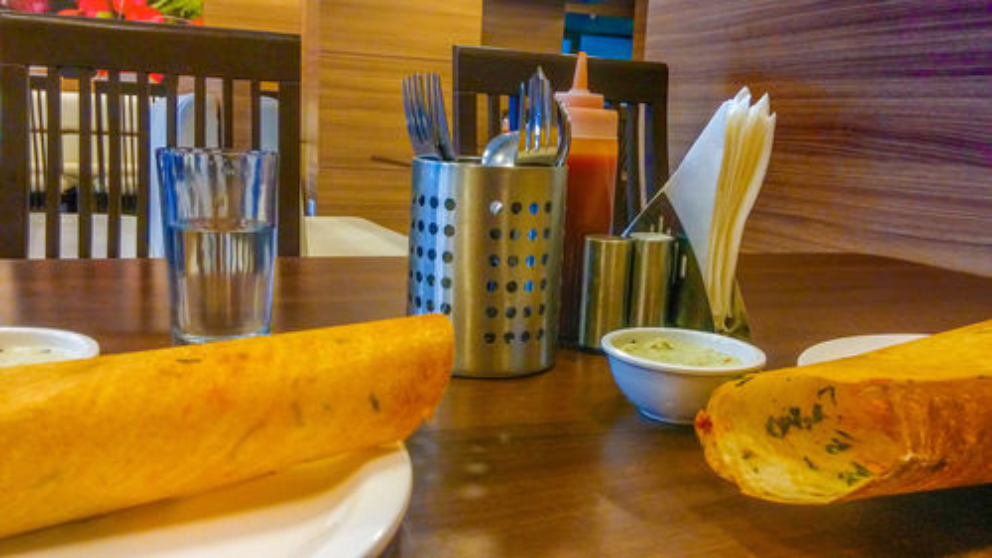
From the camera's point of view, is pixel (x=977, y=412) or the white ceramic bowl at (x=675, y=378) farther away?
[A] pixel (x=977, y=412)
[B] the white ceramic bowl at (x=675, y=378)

B

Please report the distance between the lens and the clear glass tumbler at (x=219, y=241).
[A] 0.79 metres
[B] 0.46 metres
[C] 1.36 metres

A

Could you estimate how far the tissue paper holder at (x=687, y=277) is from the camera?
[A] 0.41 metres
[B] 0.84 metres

B

